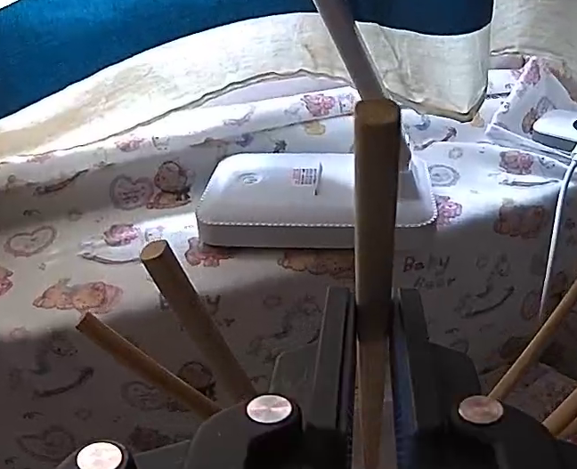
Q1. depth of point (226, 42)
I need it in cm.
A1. 32.4

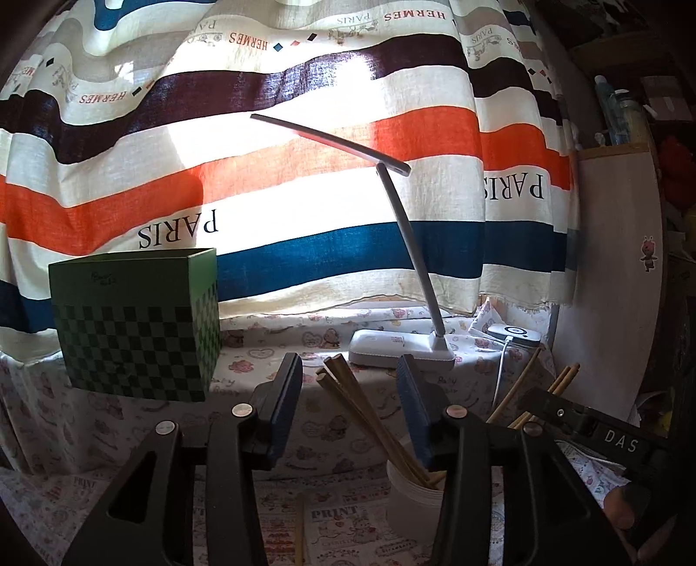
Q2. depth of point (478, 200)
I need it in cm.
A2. 27.1

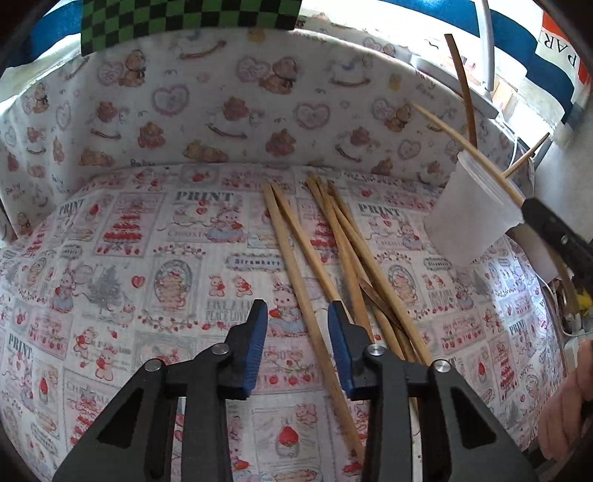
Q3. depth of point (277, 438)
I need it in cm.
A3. 9.2

